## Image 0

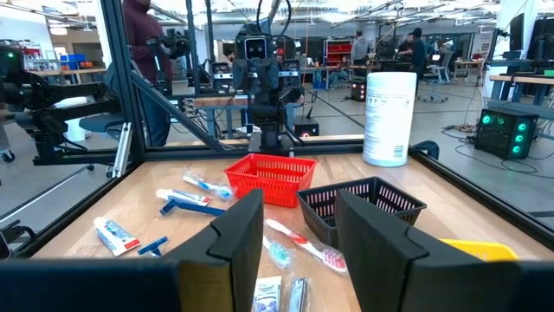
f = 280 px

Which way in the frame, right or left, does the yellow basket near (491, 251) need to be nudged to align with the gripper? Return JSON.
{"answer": "left"}
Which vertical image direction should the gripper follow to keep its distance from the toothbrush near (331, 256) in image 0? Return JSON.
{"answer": "up"}
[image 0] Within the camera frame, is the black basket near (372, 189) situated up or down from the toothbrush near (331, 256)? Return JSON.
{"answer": "up"}
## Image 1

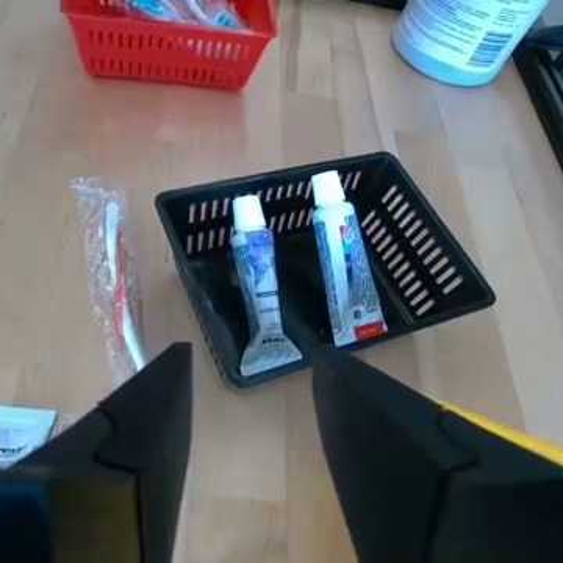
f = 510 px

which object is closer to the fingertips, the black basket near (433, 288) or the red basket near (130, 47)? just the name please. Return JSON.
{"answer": "black basket"}
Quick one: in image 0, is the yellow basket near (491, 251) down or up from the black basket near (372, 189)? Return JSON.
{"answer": "down"}
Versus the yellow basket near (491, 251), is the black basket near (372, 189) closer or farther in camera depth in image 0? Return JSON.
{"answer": "farther"}
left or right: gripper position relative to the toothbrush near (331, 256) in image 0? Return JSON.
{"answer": "left"}
